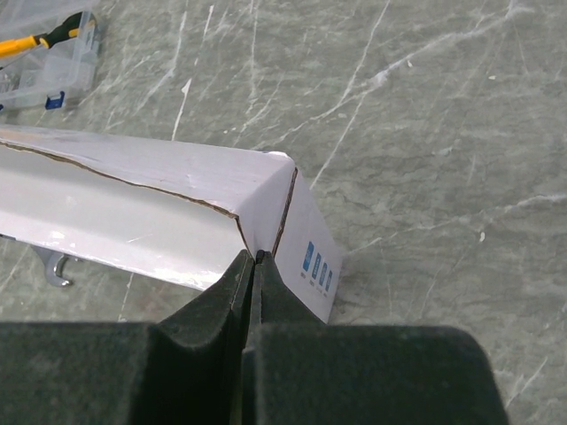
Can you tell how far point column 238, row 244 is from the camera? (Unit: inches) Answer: Somewhere near 6.3 in.
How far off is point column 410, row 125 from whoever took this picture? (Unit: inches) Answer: About 14.7 in.
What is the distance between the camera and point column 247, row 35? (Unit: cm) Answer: Around 46.7 cm.
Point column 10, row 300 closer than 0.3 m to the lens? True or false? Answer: false
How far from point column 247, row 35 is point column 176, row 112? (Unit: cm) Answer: I'd say 12.8 cm.
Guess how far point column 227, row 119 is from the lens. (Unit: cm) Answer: 44.1 cm.
